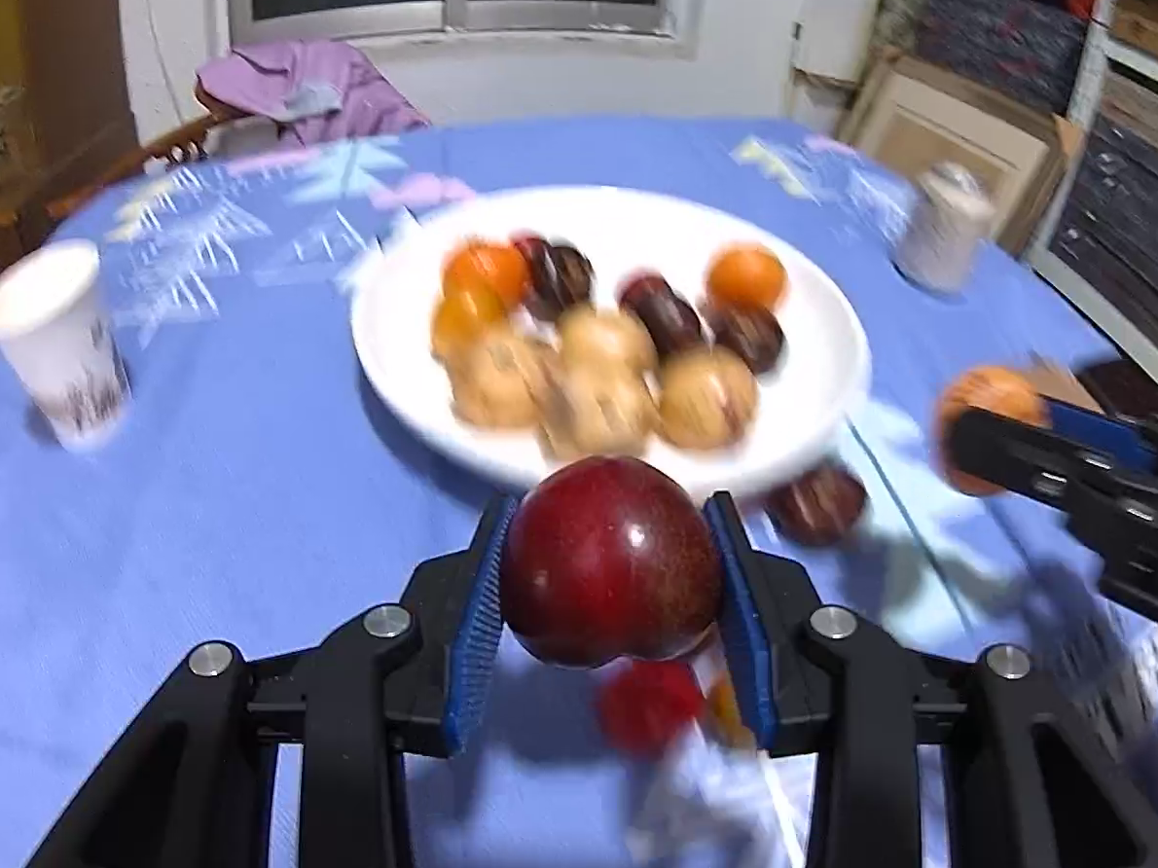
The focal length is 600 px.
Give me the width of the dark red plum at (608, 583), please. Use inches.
1.5in.
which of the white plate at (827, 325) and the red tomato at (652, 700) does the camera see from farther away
The white plate.
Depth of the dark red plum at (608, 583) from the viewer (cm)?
9.1cm.
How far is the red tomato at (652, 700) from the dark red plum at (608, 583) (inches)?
3.4in.
